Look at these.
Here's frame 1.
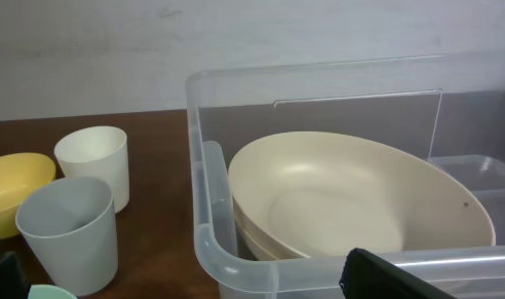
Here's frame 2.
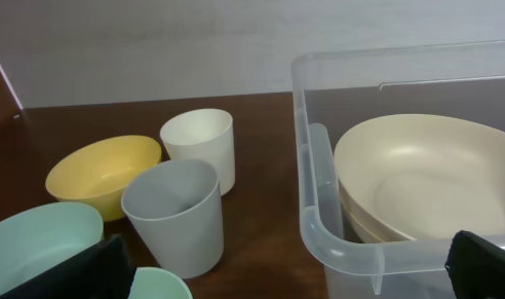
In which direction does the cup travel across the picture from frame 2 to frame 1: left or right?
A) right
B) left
B
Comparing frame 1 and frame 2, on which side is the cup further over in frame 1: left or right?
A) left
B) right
A
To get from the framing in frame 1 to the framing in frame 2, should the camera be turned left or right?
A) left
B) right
A
